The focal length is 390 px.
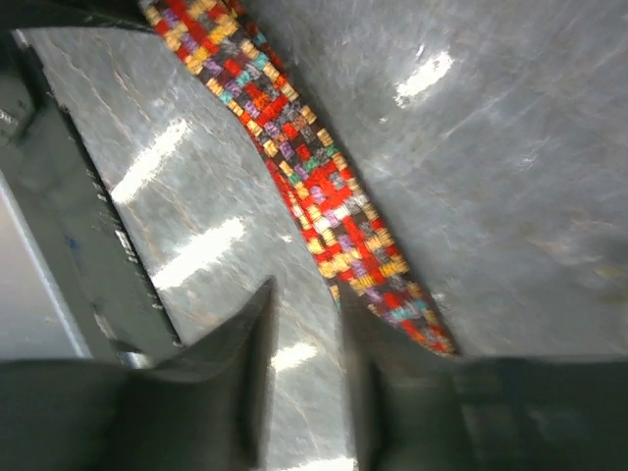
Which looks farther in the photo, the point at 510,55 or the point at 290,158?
the point at 290,158

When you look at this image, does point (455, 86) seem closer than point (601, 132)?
No

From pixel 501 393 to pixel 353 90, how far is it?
17.8 cm

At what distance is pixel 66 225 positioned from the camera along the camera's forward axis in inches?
12.65

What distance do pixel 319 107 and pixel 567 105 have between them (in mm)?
110

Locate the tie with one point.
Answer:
[324, 211]

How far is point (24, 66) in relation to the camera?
0.308 metres

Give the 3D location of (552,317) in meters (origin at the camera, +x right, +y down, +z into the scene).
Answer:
(0.104, 0.035, 0.164)

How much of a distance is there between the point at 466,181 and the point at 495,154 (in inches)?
0.62

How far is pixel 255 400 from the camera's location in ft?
0.278

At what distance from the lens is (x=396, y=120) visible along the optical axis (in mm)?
181

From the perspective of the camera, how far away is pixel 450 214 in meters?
0.177

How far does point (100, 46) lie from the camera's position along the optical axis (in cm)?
26.9

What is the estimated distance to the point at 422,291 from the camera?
0.189m

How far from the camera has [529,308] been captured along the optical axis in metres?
0.168

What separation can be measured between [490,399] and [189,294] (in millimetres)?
259

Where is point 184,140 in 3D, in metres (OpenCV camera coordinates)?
(-0.082, -0.061, 0.246)

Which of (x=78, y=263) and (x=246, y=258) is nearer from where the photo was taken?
(x=246, y=258)
